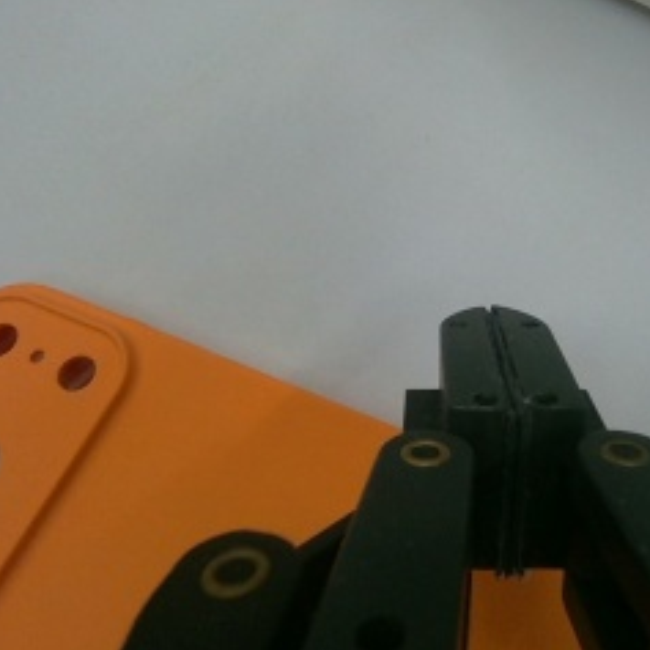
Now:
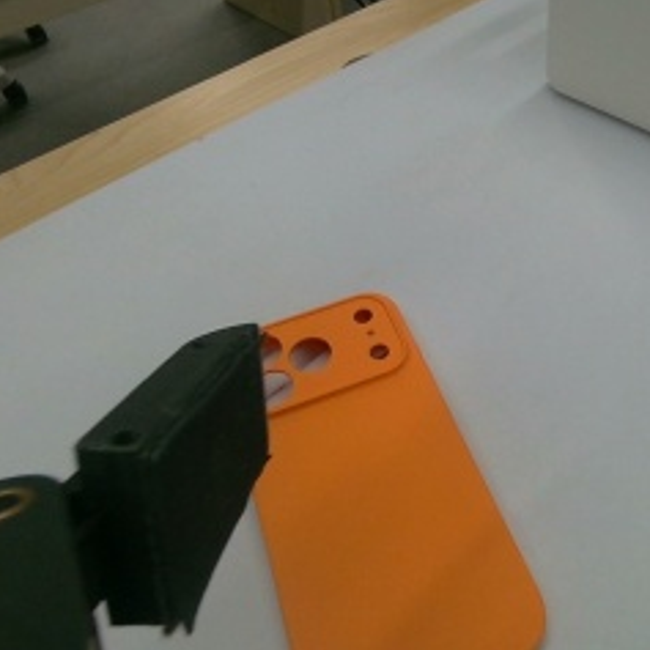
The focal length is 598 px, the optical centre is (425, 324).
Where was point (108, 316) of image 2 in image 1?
out of view
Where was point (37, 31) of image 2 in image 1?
out of view
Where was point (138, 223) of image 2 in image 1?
out of view
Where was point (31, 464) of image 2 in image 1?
out of view
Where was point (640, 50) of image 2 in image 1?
out of view
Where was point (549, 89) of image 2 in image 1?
out of view
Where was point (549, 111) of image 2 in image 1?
out of view
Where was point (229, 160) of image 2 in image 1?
out of view
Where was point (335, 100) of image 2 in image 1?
out of view
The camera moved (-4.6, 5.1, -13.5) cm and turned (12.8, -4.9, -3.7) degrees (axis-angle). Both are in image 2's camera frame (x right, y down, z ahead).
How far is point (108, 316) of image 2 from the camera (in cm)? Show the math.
Match in image 1: out of view, so can't triangulate
Estimated depth ≈ 27.2 cm
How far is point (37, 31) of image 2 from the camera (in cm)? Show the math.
Match in image 1: out of view, so can't triangulate
Estimated depth ≈ 176.3 cm
